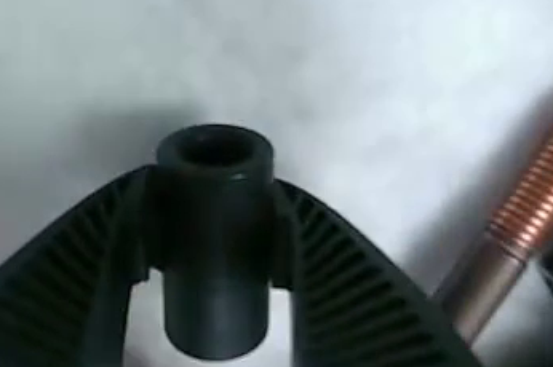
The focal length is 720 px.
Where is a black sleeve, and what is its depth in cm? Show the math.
Location: (214, 270)
Edge pixels: (214, 125), (214, 359)
Apparent span = 359 - 125 = 234 px
Actual span ≈ 4.1 cm
Distance = focal length × actual span / apparent span = 720 × 4.1 / 234 = 12.6 cm
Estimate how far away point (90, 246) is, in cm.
10.8
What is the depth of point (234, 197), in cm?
11.2
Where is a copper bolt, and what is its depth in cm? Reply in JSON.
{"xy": [528, 208], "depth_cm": 12.2}
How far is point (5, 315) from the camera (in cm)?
9.4
